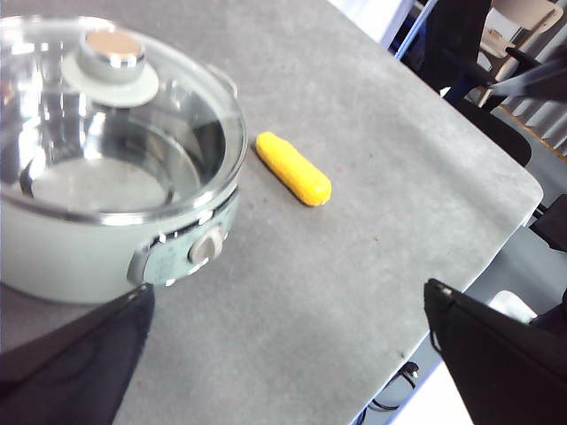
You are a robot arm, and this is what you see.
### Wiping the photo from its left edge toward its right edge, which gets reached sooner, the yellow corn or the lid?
the lid

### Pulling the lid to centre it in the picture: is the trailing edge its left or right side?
left

